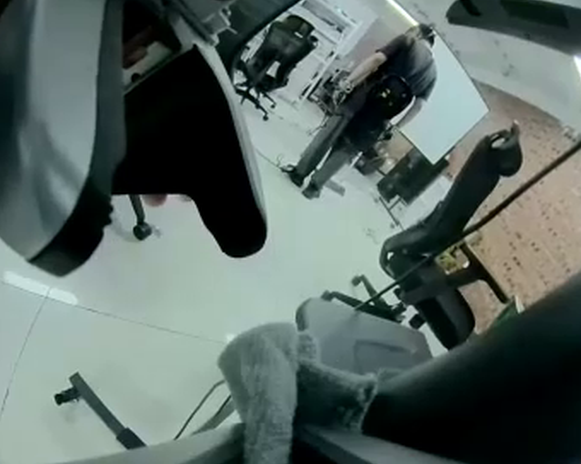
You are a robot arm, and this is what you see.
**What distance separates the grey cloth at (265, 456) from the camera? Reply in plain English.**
Judging by eye, the grey cloth at (265, 456) is 7.2 cm from the camera.

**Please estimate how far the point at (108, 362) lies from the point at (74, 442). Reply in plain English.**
Straight-line distance, the point at (108, 362) to the point at (74, 442): 22.4 cm.

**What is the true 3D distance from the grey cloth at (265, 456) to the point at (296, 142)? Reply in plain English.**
Between the grey cloth at (265, 456) and the point at (296, 142), the distance is 337.6 cm.

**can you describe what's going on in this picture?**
it's a tilted view of an indoor workspace with a pale, shiny floor and some office chairs. a person in dark clothes stands in the background near a big white panel, and a fuzzy grey cloth is up close at the bottom. large dark parts of the equipment fill the upper left and lower right.

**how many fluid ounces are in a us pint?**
there are 16 us fluid ounces in a us pint.

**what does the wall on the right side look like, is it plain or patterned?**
it's a brownish wall with a speckled, brick-like pattern.

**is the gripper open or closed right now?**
it looks open, with a wide gap between the dark part at the upper left and the one at the lower right.

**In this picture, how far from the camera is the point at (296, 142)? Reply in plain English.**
The point at (296, 142) appears at a camera distance of 322.8 cm.

